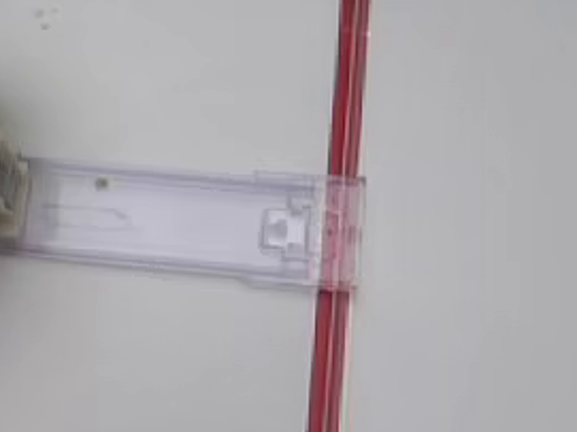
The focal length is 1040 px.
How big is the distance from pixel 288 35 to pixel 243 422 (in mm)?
134

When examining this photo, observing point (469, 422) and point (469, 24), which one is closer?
point (469, 422)

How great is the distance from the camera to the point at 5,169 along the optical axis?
310mm

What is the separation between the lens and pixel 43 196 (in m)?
0.34

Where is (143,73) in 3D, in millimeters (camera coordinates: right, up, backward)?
(-50, 49, -355)

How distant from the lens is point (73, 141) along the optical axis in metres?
0.34

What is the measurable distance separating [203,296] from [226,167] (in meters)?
0.04

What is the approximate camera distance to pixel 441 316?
337mm

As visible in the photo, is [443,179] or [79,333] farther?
[443,179]

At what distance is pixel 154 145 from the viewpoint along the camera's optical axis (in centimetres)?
34.7

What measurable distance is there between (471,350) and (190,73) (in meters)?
0.13

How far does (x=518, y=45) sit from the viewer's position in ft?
1.21

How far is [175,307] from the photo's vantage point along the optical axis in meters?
0.33

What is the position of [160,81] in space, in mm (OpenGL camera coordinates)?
(-44, 46, -354)

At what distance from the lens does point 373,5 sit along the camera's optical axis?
370 mm

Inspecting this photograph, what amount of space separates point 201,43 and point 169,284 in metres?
0.09

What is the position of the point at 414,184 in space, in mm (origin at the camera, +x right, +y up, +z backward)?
(41, 10, -350)

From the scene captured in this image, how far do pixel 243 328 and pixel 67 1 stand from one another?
13.2cm

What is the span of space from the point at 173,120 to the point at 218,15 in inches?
1.65

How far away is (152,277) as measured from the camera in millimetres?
334

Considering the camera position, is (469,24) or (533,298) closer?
(533,298)
